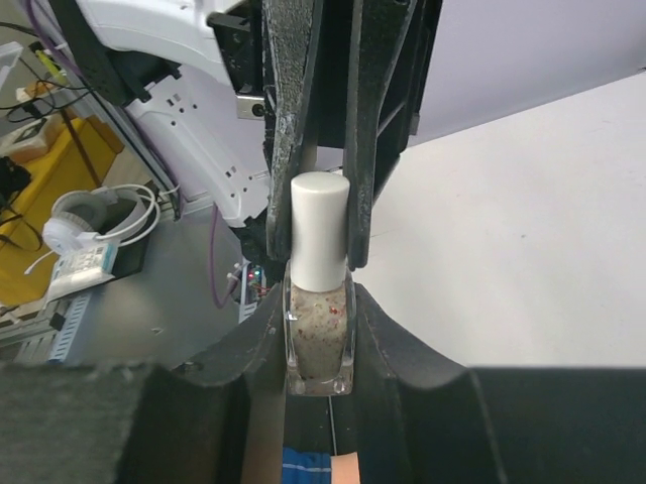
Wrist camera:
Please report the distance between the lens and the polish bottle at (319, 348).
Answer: 0.111 meters
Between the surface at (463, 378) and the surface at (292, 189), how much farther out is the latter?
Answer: 0.069 meters
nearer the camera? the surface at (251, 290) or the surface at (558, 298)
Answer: the surface at (558, 298)
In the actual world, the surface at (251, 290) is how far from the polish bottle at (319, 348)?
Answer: 0.551 meters
